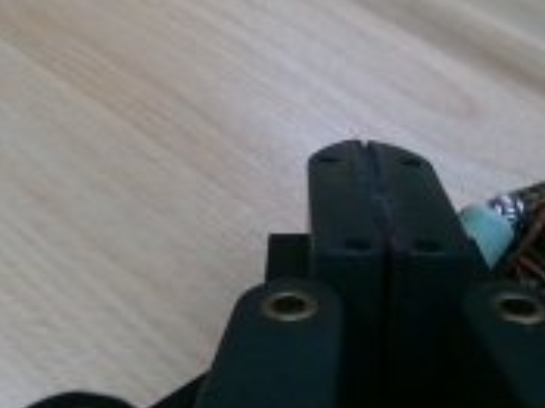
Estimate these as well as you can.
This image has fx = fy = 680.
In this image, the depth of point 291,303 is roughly 0.07m.
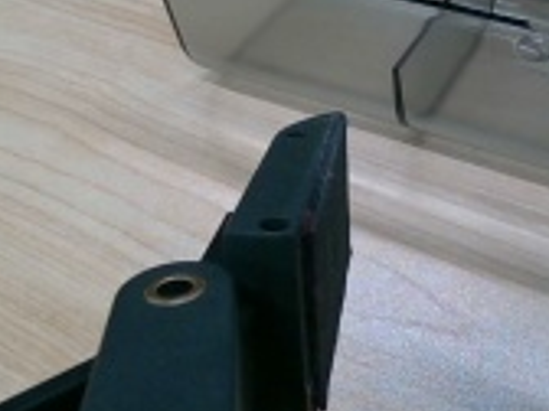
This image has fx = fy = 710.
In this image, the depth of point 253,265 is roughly 0.07m.
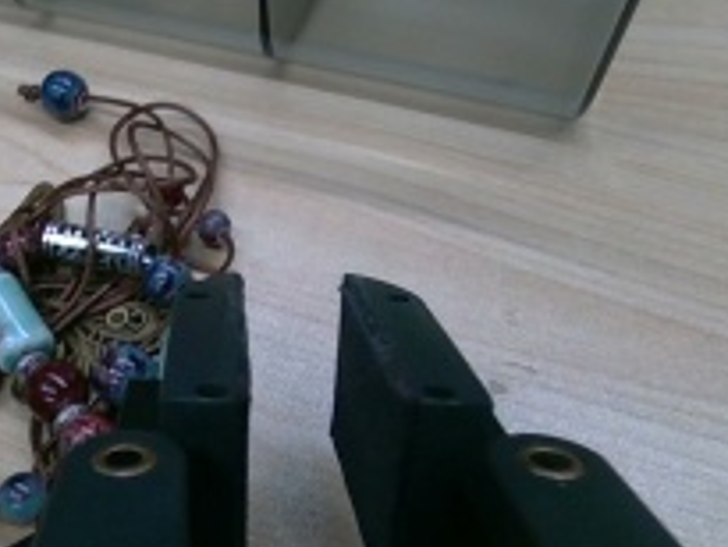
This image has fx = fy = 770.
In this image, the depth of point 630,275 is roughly 0.14m.
